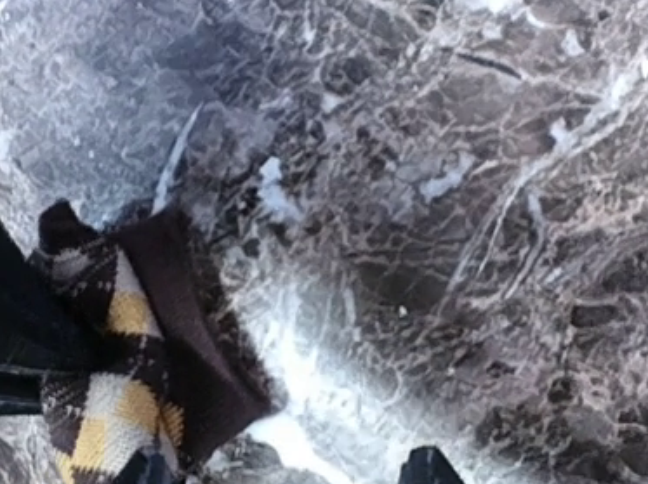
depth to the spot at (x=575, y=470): 13.2 centimeters.
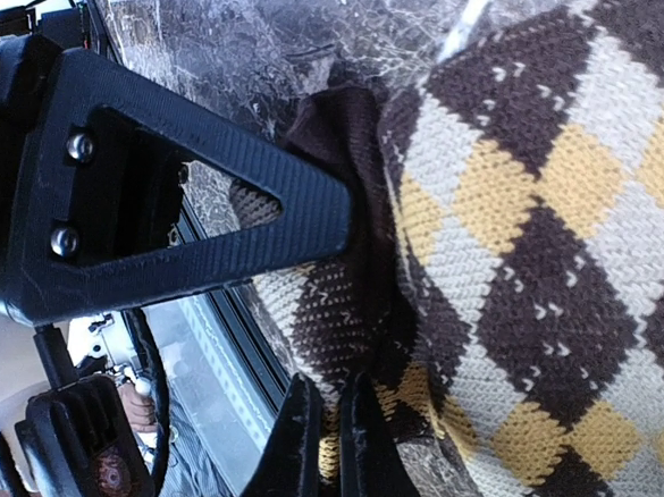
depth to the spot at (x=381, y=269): 8.4 centimeters.
